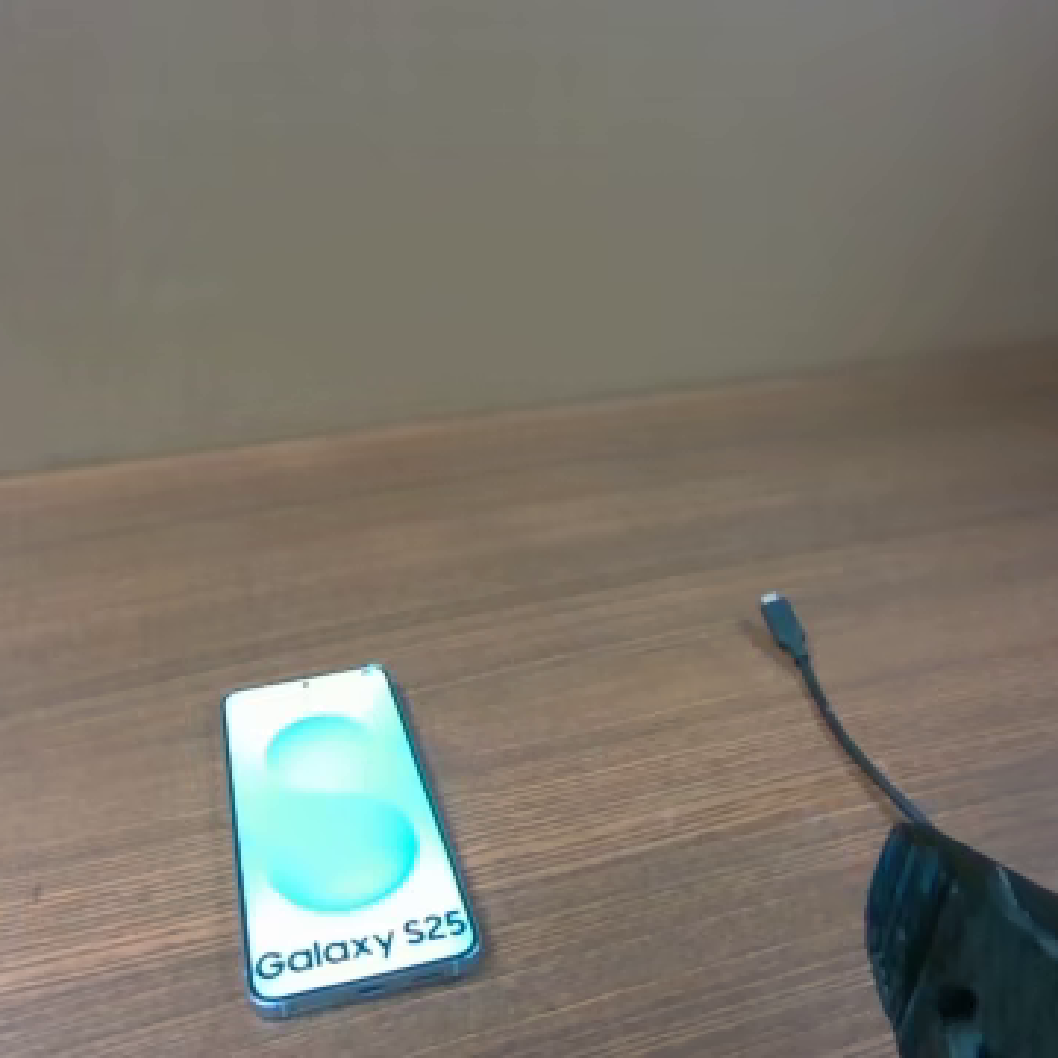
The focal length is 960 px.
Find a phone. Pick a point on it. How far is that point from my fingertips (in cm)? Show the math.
Where the fingertips would meet: pixel (412, 868), depth ≈ 9.5 cm
Phone: pixel (351, 891), depth ≈ 30.1 cm
Ahead = object depth - fingertip depth = 30.1 - 9.5 = 20.6 cm
Right of the fingertips ≈ -2.1 cm
Down from the fingertips ≈ 8.0 cm
Distance = √(ahead² + right² + down²) = √(20.6² + (-2.1)² + 8.0²) = 22.2 cm
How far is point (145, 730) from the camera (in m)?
0.383
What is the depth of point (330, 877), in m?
0.307
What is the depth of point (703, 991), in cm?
27.6
